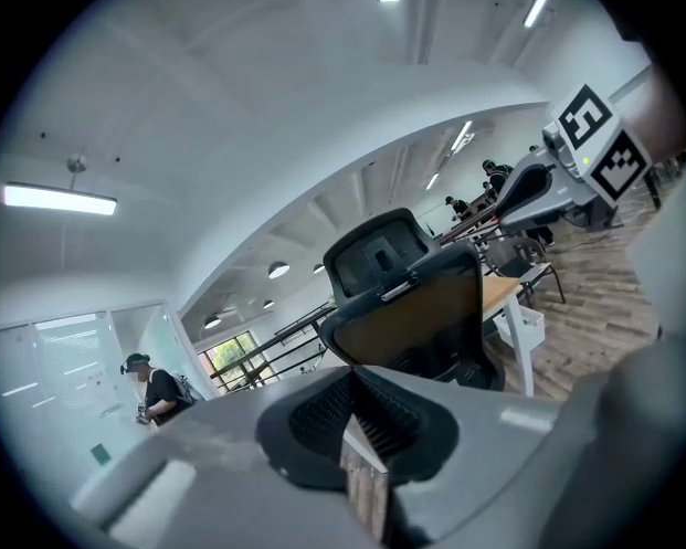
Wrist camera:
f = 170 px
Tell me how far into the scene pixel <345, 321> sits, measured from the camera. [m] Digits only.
0.405
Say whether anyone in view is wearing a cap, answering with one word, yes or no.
Yes
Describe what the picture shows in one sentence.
A tilted fisheye view from a grey gripper shows a dark mesh-backed office chair by a wooden-topped table in a white room, with several people in the background and black-and-white square markers at the upper right.
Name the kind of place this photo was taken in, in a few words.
An indoor office or workshop space
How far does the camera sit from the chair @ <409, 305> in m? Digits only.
0.411
